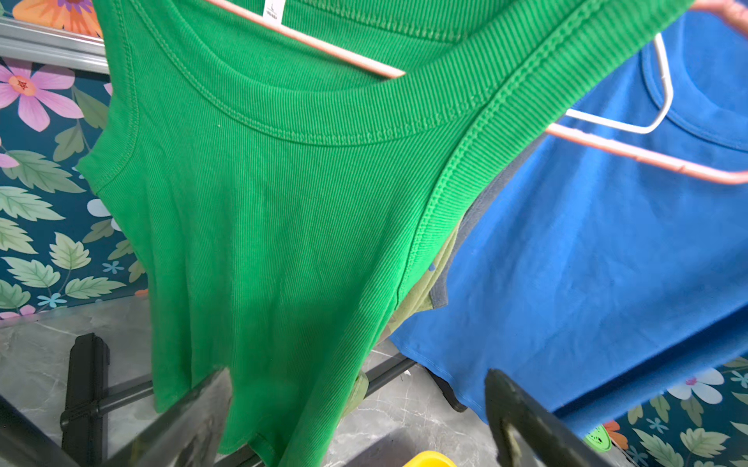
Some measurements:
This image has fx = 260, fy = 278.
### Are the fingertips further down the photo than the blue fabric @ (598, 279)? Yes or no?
yes

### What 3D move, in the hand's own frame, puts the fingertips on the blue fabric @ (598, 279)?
right 9.9 inches, then down 3.0 inches, then forward 6.4 inches

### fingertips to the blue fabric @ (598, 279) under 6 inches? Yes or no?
no

